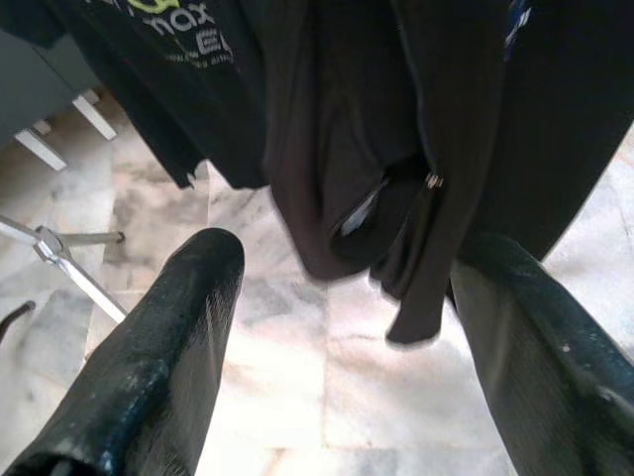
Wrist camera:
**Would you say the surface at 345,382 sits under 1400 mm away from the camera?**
Yes

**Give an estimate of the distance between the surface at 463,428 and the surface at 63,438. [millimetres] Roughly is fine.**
744 mm

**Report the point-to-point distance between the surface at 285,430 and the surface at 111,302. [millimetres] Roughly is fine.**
405 mm

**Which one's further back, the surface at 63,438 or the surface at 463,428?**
The surface at 463,428

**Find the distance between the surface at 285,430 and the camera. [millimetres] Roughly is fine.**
742 mm

